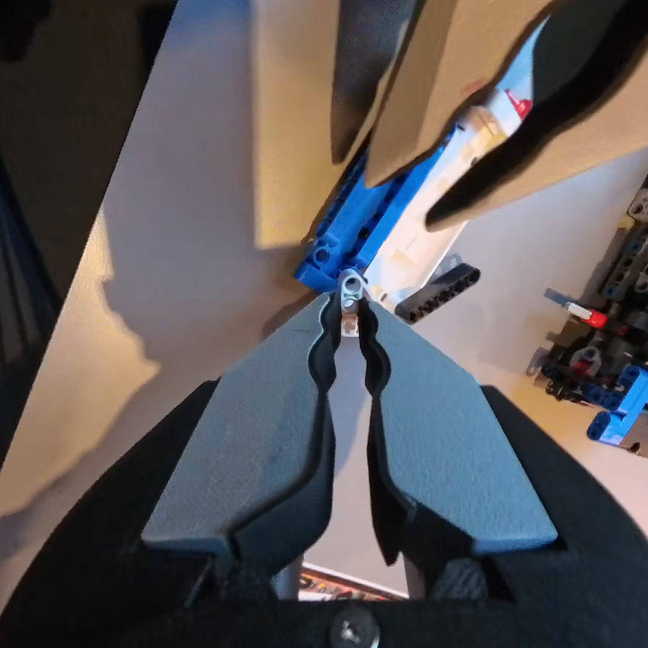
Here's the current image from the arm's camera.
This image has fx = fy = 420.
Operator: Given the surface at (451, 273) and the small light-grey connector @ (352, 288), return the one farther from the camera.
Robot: surface at (451, 273)
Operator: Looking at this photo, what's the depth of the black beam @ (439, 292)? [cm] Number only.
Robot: 17.0
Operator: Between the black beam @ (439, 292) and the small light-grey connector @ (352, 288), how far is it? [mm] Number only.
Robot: 41
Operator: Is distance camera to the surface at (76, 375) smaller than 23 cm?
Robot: Yes
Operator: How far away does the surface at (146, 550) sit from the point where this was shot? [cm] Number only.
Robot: 6.3
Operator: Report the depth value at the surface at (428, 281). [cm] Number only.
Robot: 17.9
